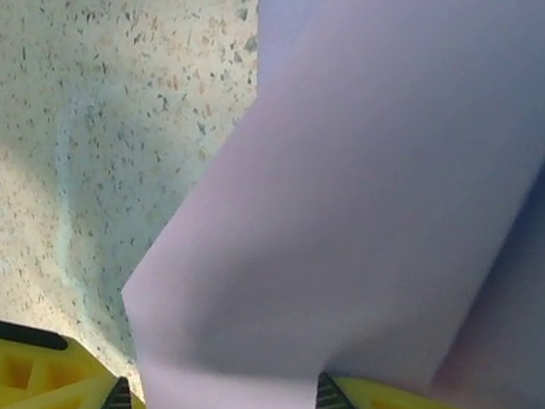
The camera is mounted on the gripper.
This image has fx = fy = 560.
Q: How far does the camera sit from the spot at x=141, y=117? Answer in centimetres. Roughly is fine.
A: 16 centimetres
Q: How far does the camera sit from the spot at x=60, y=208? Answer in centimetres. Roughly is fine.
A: 21 centimetres
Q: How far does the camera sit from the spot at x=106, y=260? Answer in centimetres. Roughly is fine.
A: 19 centimetres
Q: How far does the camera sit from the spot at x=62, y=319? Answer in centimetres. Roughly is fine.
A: 23 centimetres
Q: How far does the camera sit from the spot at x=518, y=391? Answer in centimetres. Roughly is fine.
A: 9 centimetres
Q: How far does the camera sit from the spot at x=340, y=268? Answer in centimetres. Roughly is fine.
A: 9 centimetres
